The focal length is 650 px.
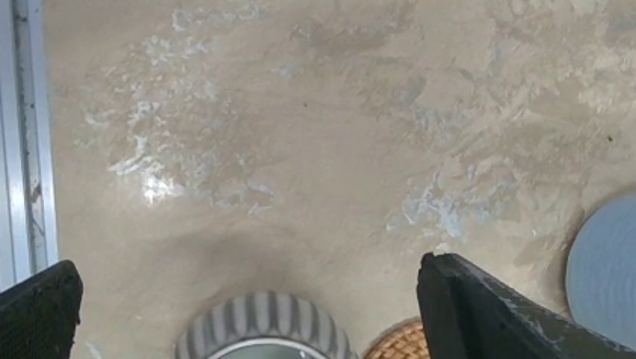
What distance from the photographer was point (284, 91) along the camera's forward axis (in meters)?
0.36

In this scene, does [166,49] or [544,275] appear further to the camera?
[544,275]

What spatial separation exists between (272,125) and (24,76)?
0.483ft

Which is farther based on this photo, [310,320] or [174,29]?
[174,29]

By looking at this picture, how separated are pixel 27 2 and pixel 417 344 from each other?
298 mm

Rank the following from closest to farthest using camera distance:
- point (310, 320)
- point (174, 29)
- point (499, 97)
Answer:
point (310, 320), point (174, 29), point (499, 97)

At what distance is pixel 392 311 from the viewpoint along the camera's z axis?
1.250 feet

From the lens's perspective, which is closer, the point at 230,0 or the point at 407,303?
the point at 230,0

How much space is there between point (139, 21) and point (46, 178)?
10.3cm

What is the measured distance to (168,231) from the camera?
0.36 metres

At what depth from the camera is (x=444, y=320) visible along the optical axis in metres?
0.14

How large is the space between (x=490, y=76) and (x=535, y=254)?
10.8cm

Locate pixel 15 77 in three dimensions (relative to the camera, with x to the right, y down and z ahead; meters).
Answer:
(-0.175, -0.059, 0.366)

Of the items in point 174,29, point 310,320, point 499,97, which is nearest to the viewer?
point 310,320

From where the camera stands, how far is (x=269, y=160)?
366 mm

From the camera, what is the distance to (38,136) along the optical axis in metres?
0.36

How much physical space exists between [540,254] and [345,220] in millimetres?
118

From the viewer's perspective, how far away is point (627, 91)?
1.274 feet

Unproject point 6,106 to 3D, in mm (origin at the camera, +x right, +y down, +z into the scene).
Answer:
(-180, -42, 366)

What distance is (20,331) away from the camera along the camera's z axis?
113mm

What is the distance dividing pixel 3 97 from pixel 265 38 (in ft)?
0.51

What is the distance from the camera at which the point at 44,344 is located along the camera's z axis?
0.409 feet

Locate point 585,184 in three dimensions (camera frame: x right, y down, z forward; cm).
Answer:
(15.8, 0.3, 38.9)
